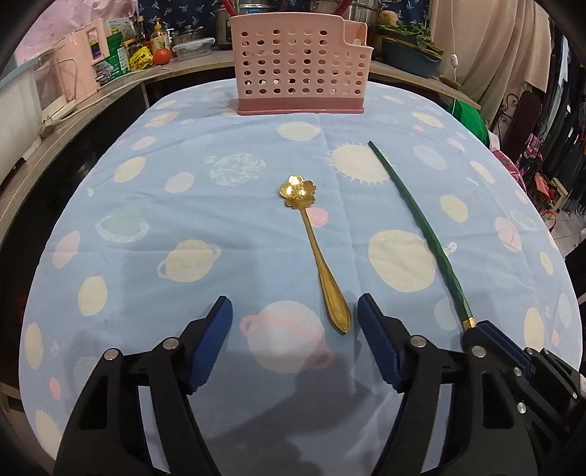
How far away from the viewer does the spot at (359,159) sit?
20.8 cm
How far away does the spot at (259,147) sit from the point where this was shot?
21.7 cm
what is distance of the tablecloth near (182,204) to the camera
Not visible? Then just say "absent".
16.8 cm
